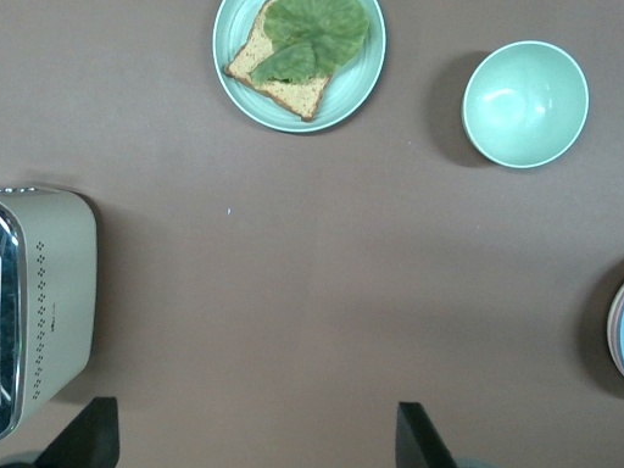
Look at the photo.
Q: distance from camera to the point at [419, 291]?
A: 60.6 centimetres
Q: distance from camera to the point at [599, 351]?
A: 61.6 centimetres
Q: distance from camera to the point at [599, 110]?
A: 58.4 centimetres
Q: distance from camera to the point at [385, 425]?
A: 62.5 centimetres
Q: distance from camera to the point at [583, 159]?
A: 59.0 centimetres
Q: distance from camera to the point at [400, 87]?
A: 57.9 centimetres
